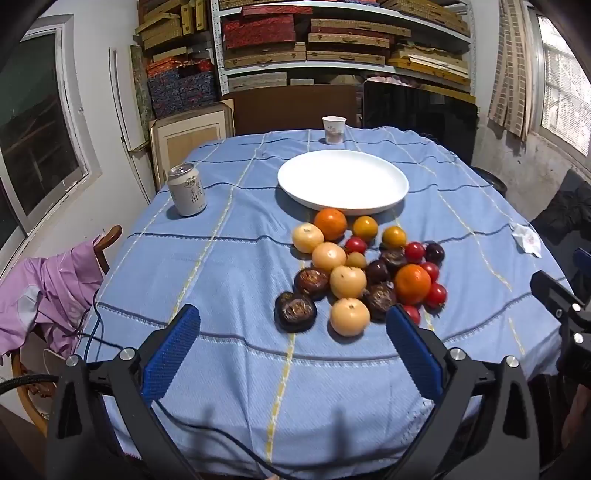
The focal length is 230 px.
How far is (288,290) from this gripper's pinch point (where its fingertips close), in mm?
138

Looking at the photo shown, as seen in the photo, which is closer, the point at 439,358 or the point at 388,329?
the point at 439,358

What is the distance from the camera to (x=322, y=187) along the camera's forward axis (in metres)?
0.440

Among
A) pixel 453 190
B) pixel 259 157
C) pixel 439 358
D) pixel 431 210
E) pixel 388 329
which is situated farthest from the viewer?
pixel 259 157

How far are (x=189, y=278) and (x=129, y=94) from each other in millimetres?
1614

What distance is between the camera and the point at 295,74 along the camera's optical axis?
122.2cm

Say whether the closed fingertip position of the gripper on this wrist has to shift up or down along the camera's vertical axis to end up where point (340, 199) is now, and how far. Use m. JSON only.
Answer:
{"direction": "up", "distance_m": 0.115}

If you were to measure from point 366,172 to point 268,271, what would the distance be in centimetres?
33.3

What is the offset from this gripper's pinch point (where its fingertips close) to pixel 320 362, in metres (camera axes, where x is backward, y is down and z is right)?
(-0.069, 0.081, 0.027)

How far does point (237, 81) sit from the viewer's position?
121.4cm

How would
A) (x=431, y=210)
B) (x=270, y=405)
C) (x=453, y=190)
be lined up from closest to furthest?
(x=270, y=405) < (x=431, y=210) < (x=453, y=190)

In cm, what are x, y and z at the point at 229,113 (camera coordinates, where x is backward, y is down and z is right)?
(-126.6, -85.0, -40.8)

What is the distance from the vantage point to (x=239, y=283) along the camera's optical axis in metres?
0.280

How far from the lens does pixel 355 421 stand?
0.148 m

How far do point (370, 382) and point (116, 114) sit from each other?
68.18 inches

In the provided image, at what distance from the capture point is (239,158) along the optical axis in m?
0.606

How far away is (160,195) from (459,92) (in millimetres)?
2034

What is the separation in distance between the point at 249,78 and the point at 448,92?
1430 millimetres

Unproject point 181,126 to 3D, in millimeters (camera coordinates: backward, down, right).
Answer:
(-1280, -807, -764)

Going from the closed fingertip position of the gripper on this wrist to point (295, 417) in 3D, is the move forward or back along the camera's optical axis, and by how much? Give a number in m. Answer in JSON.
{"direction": "forward", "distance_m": 0.027}

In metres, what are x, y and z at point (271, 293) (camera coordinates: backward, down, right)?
(-0.266, 0.059, -0.025)

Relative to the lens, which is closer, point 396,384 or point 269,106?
point 396,384

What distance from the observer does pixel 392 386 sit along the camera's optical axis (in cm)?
16.9

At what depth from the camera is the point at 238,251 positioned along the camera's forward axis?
0.326 metres

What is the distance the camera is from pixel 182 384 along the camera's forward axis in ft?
0.581

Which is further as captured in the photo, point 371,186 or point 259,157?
point 259,157

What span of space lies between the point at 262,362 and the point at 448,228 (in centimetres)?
36.8
